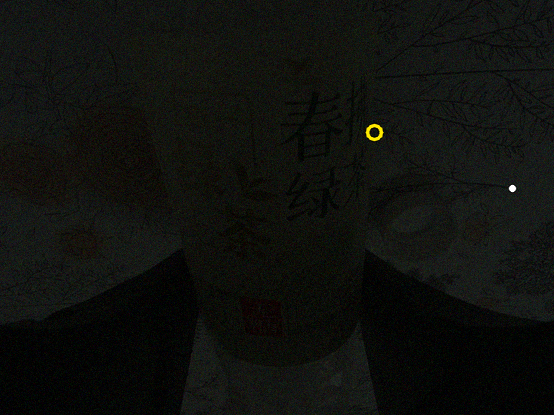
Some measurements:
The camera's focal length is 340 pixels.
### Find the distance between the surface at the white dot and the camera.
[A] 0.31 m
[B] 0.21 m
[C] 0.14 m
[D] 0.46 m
[C]

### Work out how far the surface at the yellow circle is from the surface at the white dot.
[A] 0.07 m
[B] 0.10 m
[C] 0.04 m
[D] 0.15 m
[A]

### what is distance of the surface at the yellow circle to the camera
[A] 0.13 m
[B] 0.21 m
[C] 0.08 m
[A]

